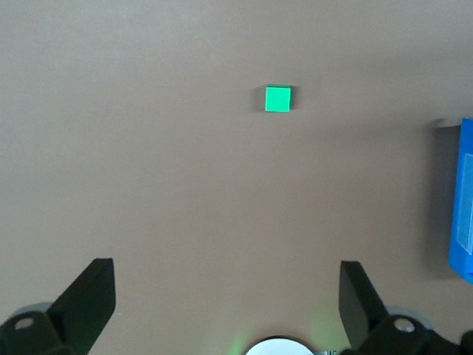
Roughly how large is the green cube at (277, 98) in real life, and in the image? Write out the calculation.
True size ≈ 3.9 cm
Endpoints: (277, 85), (277, 111)
Size in the image = 111 - 85 = 26 px
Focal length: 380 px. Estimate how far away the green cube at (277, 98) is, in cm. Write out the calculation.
Depth = focal length · true size / size in the image = 380 · 3.9 / 26 = 57.0 cm
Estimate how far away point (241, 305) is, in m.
0.698
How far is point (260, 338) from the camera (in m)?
0.715
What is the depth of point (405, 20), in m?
0.566
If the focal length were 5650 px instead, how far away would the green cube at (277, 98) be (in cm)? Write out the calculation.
Depth = focal length · true size / size in the image = 5650 · 3.9 / 26 = 847.5 cm
